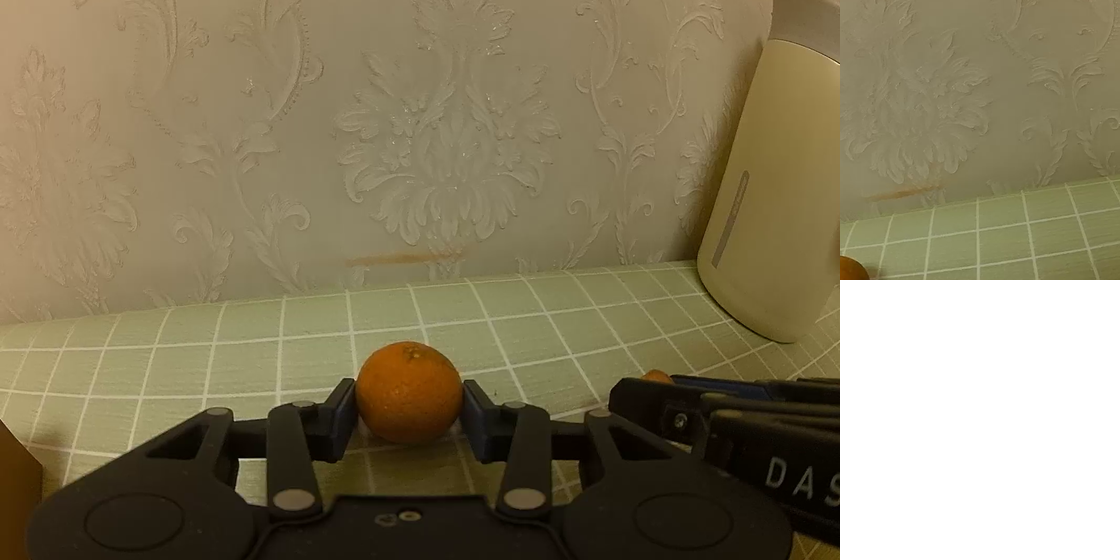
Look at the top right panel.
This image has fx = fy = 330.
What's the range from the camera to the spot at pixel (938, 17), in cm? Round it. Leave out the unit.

24

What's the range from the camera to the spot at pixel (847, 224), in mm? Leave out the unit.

289

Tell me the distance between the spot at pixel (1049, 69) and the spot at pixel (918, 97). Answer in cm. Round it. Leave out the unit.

10

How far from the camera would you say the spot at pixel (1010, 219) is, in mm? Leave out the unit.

251

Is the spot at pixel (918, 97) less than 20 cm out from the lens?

no

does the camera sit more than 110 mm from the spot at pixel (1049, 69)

yes

